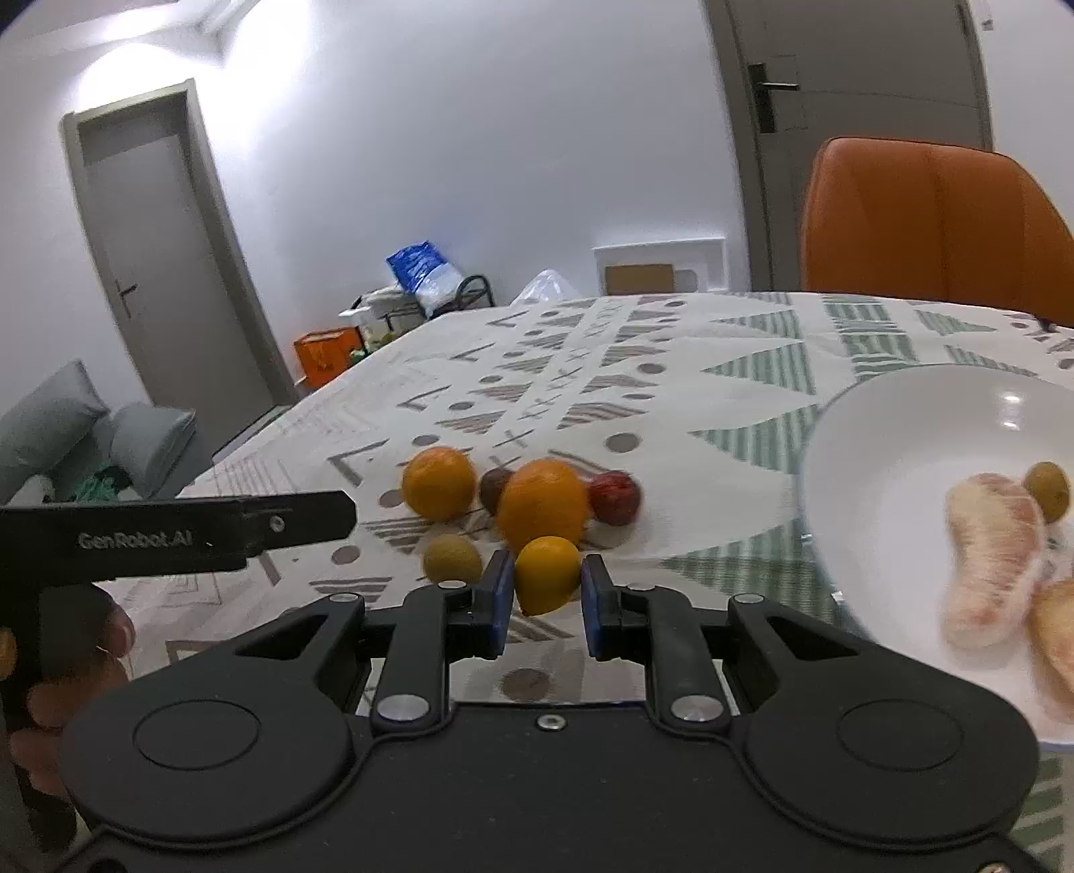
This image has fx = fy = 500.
The white plate at <889, 446>, as compared with the small orange fruit at <437, 477>, is found further to the right in the image.
If the robot picked up the dark red fruit at <613, 492>, it would carry it to the white plate at <889, 446> by moving it to the right in the frame.
